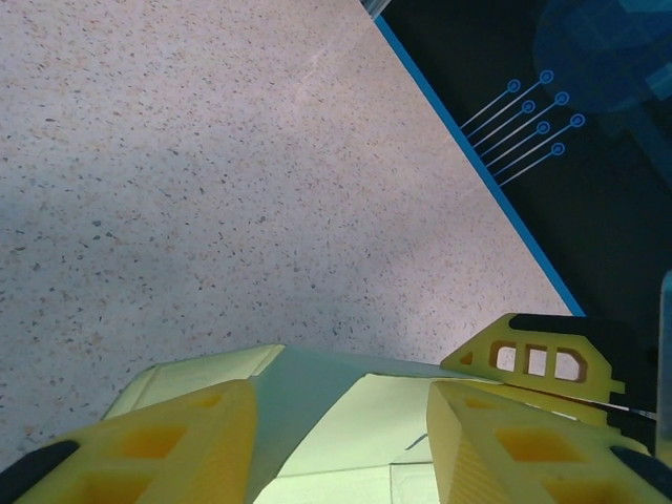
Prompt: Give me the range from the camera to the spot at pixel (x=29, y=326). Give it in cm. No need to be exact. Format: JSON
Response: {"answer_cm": 18}

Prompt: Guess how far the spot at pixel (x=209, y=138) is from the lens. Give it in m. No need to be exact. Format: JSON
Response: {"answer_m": 0.30}

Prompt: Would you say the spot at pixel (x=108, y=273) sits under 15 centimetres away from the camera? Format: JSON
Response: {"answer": false}

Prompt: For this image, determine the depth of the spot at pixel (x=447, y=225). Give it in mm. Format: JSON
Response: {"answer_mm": 465}

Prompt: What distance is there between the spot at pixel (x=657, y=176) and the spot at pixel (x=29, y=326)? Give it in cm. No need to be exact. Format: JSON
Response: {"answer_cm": 66}

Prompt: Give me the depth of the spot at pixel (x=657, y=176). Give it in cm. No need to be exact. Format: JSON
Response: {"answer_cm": 52}

